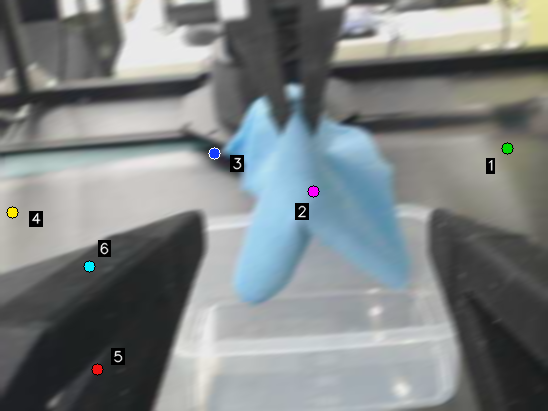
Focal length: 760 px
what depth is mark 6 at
112 millimeters

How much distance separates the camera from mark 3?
768 millimeters

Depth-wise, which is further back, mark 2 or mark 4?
Mark 4

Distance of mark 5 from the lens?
126 millimeters

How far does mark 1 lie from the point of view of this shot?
742 millimeters

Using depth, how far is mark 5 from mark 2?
232 millimeters

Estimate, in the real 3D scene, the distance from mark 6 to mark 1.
684 millimeters

